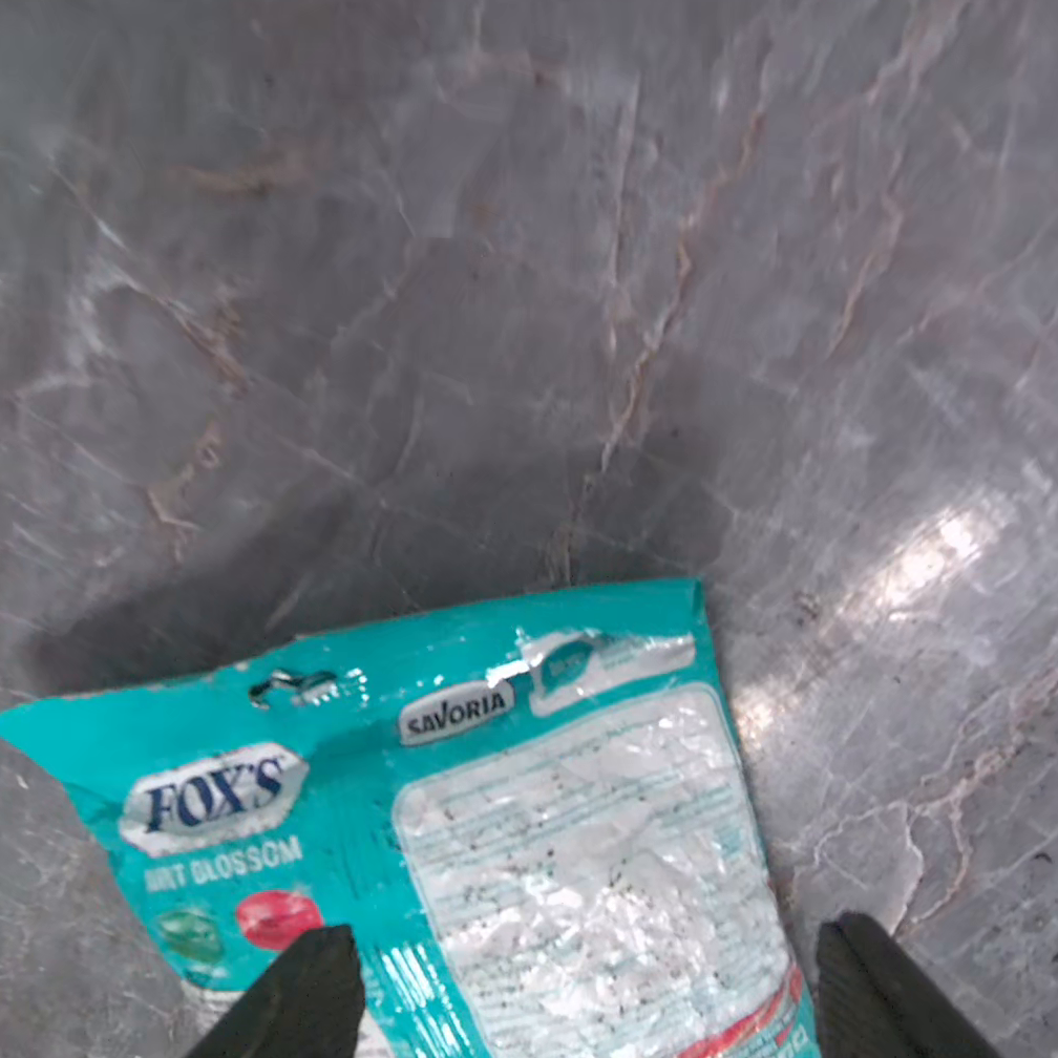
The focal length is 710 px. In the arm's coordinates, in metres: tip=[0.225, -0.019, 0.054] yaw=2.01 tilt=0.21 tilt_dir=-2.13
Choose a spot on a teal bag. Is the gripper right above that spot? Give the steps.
Teal bag: at (551, 840)
Where the gripper would land: (608, 846)
Offset right in the image ≈ -0.009 m
Offset up in the image ≈ 0.001 m
Image right, in the arm's axes = (cos(yaw), sin(yaw)) = (cos(2.01), sin(2.01)) = (-0.425, 0.905)
Image up, in the arm's axes = (-sin(yaw), cos(yaw)) = (-0.905, -0.425)
Move = offset right · image right + offset up · image up = -0.009 · (-0.425, 0.905) + 0.001 · (-0.905, -0.425) = (0.003, -0.009) m
New position = tip + move = (0.225, -0.019) + (0.003, -0.009) = (0.228, -0.028) m
Distance to move = √(0.003² + (-0.009)²) = 0.009 m
Lined up (within 0.02 m)? 0.009 < 0.02, so yes
